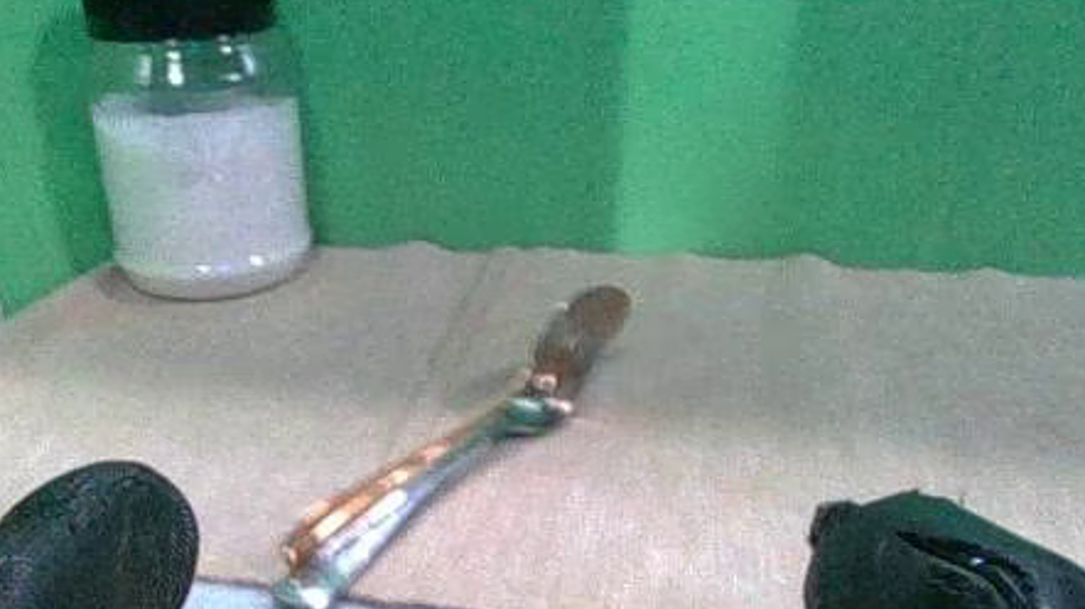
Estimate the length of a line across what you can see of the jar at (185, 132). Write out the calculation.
Real size ≈ 10.3 cm
Edge pixels: (97, 142), (297, 121)
Apparent size = sqrt((297 - 97)^2 + (142 - 121)^2) = 201 px
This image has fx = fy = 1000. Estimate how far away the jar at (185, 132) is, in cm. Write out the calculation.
Distance from the camera = focal length * real size / apparent size = 1000 * 10.3 / 201 = 51.2 cm
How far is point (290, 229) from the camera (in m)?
0.541
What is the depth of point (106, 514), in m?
0.085
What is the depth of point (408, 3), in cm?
52.3
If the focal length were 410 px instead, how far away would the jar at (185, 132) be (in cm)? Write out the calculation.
Distance from the camera = focal length * real size / apparent size = 410 * 10.3 / 201 = 21.0 cm
